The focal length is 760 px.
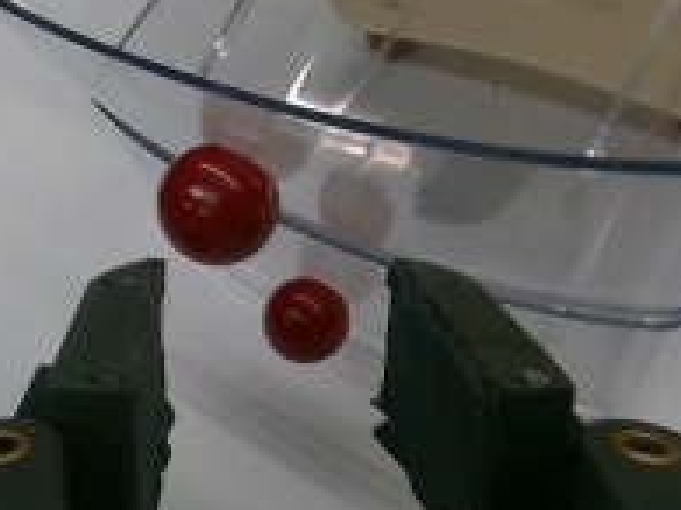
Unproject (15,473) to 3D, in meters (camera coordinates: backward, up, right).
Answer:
(-0.061, -0.019, -0.028)

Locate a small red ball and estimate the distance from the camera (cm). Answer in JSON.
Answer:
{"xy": [309, 319], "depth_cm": 15.1}

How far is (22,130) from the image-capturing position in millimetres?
243

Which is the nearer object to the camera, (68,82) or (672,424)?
(672,424)

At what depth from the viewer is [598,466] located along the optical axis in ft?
0.231

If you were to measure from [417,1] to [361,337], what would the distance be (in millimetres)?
113

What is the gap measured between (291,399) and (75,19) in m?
0.186

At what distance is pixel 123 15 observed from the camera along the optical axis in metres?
0.282

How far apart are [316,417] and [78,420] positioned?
10.9 cm

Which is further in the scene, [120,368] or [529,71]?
[529,71]

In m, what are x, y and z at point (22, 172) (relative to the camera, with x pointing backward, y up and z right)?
(-0.231, 0.026, -0.101)

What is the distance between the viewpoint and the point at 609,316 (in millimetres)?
190

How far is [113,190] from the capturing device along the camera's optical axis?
22.4 cm

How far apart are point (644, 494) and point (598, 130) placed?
0.583 feet

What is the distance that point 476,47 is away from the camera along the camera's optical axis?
0.231m

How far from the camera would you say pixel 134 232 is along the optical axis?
21.3 cm

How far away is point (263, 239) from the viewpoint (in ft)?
0.352

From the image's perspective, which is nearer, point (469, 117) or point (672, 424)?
point (672, 424)
